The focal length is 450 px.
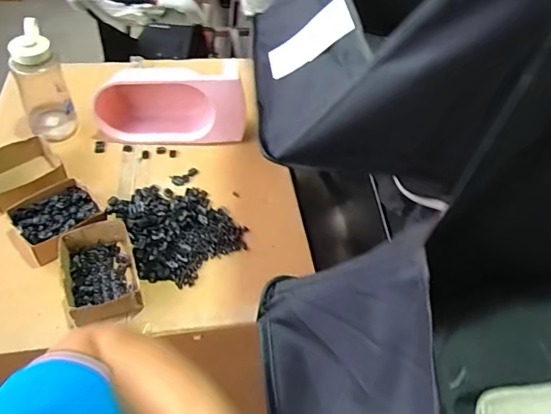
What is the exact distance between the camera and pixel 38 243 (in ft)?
2.236

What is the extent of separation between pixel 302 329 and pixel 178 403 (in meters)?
0.118

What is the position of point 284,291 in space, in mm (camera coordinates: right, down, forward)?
(7, 74, 401)

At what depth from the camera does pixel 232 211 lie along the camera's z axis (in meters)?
0.812

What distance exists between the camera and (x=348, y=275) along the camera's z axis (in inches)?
14.12

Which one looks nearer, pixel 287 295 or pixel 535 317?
pixel 287 295

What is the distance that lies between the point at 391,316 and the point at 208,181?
575mm

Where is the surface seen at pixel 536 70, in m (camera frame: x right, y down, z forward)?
(0.152, -0.080, 0.264)

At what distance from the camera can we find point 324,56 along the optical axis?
545 millimetres

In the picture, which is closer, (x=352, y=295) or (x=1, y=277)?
(x=352, y=295)

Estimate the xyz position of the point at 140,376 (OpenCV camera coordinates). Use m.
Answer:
(-0.101, 0.125, 0.334)

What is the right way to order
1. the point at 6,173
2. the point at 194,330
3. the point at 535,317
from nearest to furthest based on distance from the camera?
1. the point at 535,317
2. the point at 194,330
3. the point at 6,173

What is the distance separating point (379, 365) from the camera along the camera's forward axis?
0.339m

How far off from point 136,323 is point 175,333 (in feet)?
0.196

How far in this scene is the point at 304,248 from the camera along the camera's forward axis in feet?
2.461

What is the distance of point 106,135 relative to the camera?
89.0 centimetres

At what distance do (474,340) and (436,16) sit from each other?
0.297 metres

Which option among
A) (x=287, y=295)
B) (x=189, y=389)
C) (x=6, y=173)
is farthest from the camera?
(x=6, y=173)

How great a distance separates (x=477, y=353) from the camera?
0.421 metres

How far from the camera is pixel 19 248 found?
72.8 cm

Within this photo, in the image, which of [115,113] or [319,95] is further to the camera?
[115,113]

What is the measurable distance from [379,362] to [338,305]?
5.0 centimetres

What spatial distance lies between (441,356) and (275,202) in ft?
1.522
